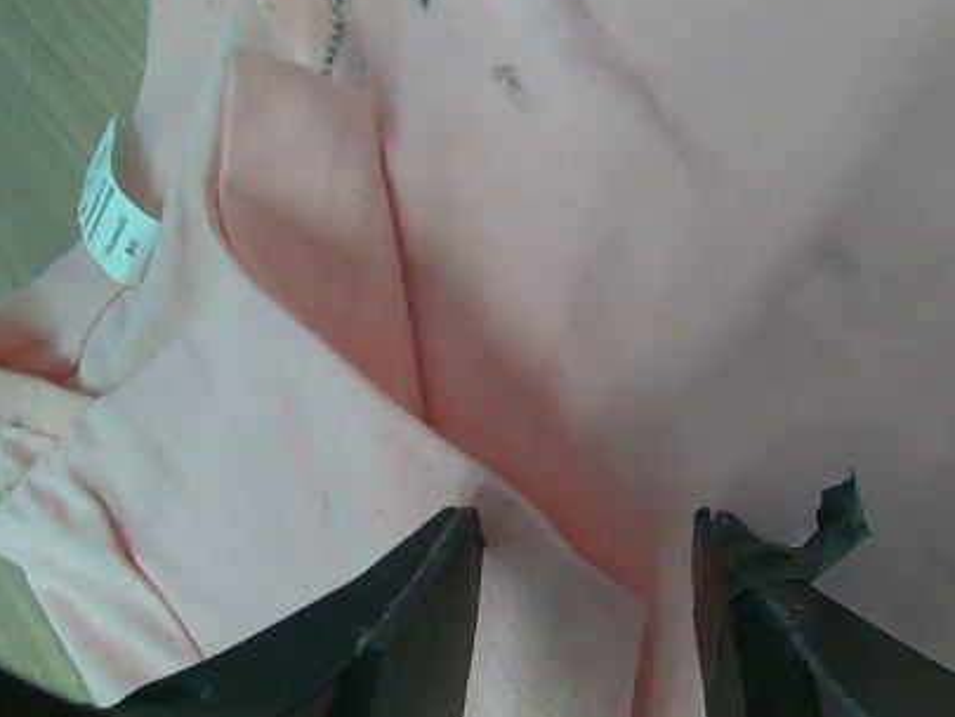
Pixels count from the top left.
Moving sideways at a steady speed, the small white tag located at (116, 227) would exit the picture slowest by heading which way, right or left? Return JSON.
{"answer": "right"}
Swinging the camera to the left, is the small white tag located at (116, 227) lost from view later or earlier than the middle of the current shot? Return JSON.
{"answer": "later"}
